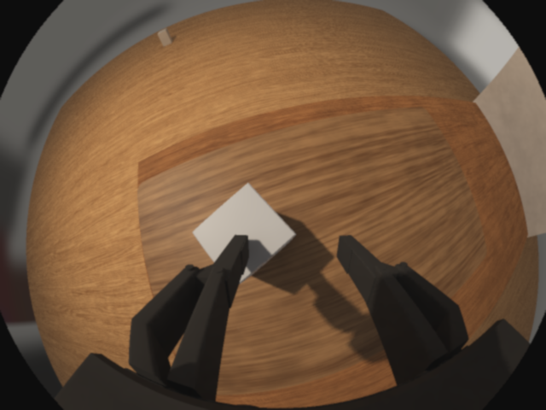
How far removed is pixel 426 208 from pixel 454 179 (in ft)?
0.41

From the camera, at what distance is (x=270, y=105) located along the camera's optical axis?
1080 millimetres

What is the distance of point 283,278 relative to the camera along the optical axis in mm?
207

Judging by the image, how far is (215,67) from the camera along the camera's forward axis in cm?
125.9

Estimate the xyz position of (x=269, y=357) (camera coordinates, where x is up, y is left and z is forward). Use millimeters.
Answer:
(-199, 5, 179)

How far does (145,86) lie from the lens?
1.30 meters

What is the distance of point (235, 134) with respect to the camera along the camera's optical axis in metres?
0.27

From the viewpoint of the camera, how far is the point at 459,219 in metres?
0.21

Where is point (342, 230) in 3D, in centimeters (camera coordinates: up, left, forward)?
(-3.2, -8.9, 21.9)

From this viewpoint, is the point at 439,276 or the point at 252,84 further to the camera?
the point at 252,84

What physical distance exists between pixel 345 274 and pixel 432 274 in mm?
159

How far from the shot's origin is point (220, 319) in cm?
6.0

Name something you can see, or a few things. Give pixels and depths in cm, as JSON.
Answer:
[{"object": "block", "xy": [245, 220], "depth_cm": 14.6}]

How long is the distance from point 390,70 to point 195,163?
2.08 m

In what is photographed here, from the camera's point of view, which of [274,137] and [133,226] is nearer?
[274,137]

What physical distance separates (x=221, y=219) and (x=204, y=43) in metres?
2.44

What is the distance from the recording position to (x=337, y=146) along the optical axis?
25.0 cm
